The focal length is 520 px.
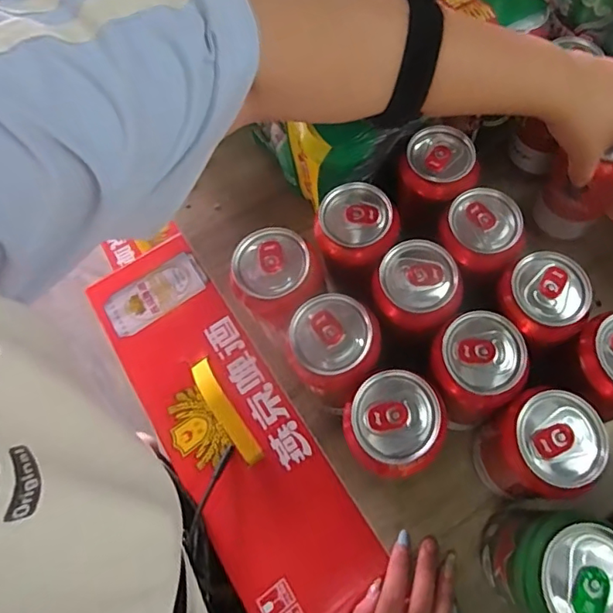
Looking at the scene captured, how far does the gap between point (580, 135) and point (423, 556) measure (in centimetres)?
34.1

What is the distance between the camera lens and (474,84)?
0.28 meters

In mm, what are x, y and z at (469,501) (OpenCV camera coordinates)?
(139, 159, 448)

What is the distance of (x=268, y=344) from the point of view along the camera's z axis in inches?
19.69

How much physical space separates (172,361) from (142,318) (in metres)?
0.06

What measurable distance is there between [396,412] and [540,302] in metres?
0.12

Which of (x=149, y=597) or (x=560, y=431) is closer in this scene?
(x=149, y=597)

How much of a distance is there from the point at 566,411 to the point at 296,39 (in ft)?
0.87

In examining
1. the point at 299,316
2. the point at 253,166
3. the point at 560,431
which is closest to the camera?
the point at 560,431

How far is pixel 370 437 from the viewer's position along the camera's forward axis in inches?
12.86

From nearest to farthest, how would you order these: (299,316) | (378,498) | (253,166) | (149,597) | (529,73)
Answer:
(149,597) → (529,73) → (299,316) → (378,498) → (253,166)

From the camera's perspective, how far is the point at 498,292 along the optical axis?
0.35m

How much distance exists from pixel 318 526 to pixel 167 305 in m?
0.27

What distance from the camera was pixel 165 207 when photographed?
279 millimetres

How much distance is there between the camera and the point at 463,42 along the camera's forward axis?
261 mm

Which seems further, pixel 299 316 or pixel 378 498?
pixel 378 498

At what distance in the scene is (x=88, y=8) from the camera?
0.20 meters

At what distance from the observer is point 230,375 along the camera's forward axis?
0.55 m

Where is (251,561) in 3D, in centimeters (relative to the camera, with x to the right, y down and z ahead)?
(-4.1, 21.1, 49.6)

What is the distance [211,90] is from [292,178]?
29.5 centimetres

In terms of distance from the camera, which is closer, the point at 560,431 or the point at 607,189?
the point at 560,431

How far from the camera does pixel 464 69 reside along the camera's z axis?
27.0 cm

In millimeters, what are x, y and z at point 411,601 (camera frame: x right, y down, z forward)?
(82, 213, 415)
